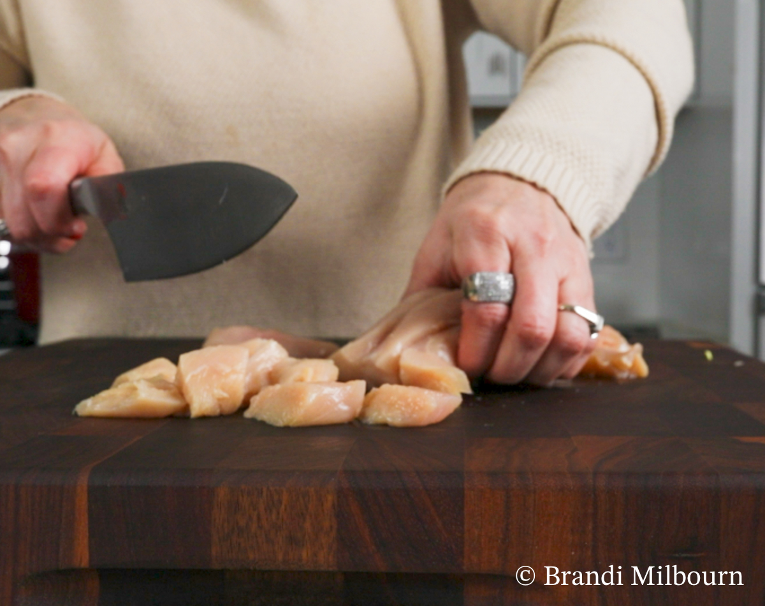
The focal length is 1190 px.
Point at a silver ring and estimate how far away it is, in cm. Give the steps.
Pixel: (489, 287)
Endpoints: (462, 288), (515, 287)
Size in the image = √((515 − 462)² + (288 − 287)²) = 53 px
Real size ≈ 2.5 cm
Depth = focal length × real size / size in the image = 1190 × 2.5 / 53 = 56.1 cm
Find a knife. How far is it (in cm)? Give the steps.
Pixel: (182, 214)
Endpoints: (75, 213), (291, 205)
Size in the image = √((291 − 75)² + (213 − 205)²) = 216 px
Real size ≈ 11.1 cm
Depth = focal length × real size / size in the image = 1190 × 11.1 / 216 = 61.2 cm
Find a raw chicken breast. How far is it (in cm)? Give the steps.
Pixel: (274, 335)
Endpoints: (210, 333), (336, 349)
Size in the image = √((336 − 210)² + (349 − 333)²) = 127 px
Real size ≈ 6.9 cm
Depth = focal length × real size / size in the image = 1190 × 6.9 / 127 = 64.7 cm
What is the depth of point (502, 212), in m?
0.571
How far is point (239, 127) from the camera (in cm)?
77.1
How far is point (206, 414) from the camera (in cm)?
53.5
